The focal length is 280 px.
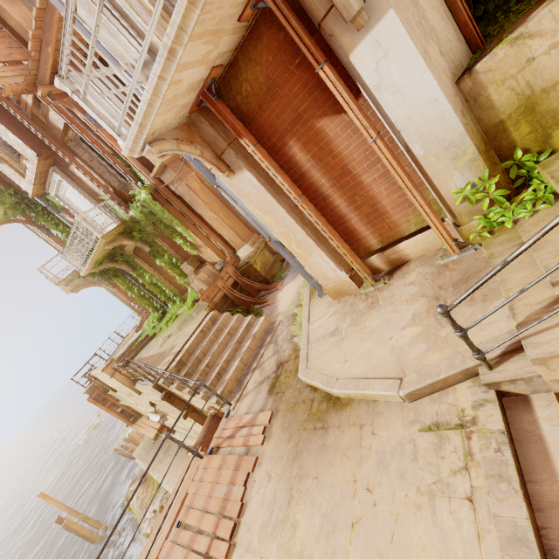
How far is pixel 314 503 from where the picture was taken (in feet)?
11.2

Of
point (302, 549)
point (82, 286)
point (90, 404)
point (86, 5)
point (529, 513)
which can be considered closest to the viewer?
point (529, 513)

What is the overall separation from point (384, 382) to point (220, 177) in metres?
4.29

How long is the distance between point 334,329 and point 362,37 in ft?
14.1

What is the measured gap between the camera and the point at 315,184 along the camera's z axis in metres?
4.95

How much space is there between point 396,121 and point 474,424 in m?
3.57

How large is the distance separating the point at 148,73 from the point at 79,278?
45.4 ft

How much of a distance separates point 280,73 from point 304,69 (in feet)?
1.17

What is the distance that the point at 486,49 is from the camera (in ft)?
11.0

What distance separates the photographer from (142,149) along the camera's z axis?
4035mm

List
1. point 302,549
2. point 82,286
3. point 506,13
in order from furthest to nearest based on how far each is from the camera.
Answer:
point 82,286
point 506,13
point 302,549

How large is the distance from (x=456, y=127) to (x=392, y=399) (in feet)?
11.3

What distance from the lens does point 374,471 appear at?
3.16 meters

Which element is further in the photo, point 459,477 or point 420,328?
point 420,328

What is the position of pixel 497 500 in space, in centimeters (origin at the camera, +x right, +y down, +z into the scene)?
(178, 181, 228)

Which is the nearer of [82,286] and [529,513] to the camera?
[529,513]

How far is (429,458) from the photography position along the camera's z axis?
9.37 feet

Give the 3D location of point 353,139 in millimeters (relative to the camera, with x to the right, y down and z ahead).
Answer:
(1119, -2126, 4238)

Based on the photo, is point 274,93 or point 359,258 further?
point 359,258

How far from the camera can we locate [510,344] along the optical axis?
2.87 metres

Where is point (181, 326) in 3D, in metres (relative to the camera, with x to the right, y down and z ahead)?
(-4.05, 1.93, 11.52)

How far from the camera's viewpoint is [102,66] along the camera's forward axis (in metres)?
3.40

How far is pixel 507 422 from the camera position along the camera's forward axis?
271 cm
